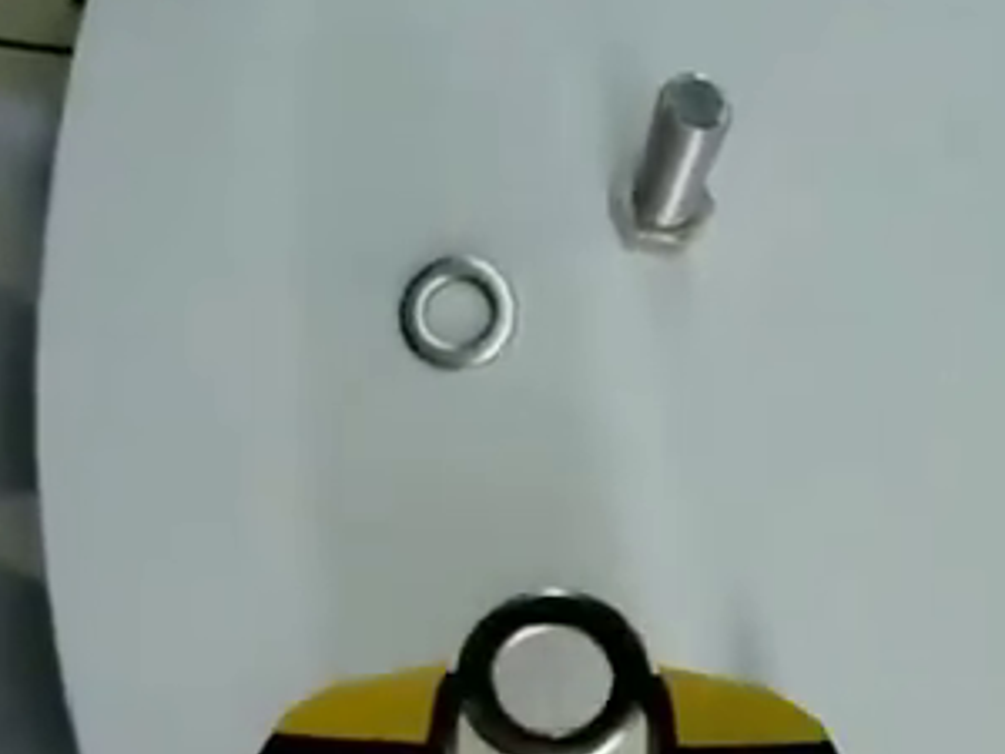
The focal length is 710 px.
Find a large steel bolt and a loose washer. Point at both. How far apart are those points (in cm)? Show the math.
Large steel bolt: pixel (678, 159), depth ≈ 17.4 cm
Loose washer: pixel (460, 313), depth ≈ 21.9 cm
Gap across the image ≈ 6.9 cm
Depth gap = 21.9 - 17.4 = 4.5 cm
Total distance = sqrt(gap across the image^2 + depth gap^2) = sqrt(6.9^2 + 4.5^2) = 8.2 cm
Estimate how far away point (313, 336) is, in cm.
21.9
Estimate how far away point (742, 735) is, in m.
0.083
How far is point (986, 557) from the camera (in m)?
0.197
